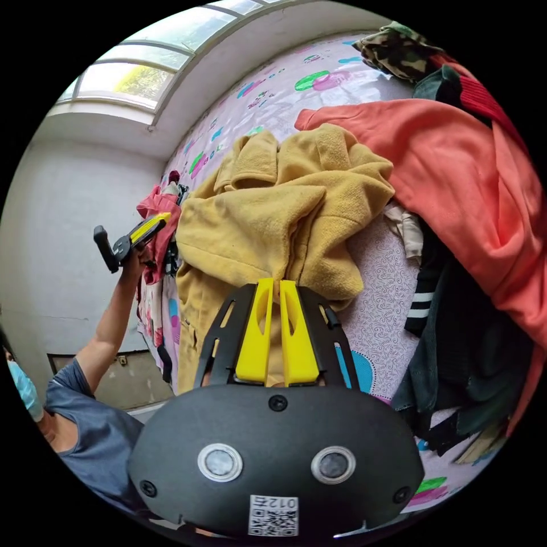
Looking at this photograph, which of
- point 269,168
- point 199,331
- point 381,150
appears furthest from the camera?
point 199,331

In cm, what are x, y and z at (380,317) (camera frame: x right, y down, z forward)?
(15.6, 5.8, 19.7)

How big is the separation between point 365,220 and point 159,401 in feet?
9.88

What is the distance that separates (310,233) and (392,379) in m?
0.25

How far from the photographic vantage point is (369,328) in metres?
0.20

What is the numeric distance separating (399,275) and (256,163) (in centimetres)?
29.9

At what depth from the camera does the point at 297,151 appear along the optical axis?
8.81 inches

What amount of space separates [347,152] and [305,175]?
0.09 m

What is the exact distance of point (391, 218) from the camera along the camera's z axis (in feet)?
0.61

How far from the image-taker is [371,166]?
160mm

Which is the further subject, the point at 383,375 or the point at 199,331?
the point at 199,331

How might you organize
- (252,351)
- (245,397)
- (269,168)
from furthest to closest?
(269,168)
(252,351)
(245,397)

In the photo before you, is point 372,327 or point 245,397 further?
point 372,327

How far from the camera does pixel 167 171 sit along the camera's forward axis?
4.871 feet

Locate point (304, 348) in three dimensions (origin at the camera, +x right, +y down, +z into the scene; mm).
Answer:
(15, 33, 69)

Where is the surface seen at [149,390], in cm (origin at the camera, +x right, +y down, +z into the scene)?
(-176.4, 162.0, 150.9)

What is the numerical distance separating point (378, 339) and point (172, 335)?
0.86 meters

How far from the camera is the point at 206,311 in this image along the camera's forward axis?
400 millimetres

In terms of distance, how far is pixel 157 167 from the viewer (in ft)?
5.43

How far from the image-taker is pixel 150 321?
97.2 cm

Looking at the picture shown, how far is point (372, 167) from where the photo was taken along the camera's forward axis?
0.16 m

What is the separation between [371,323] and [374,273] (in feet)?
0.24
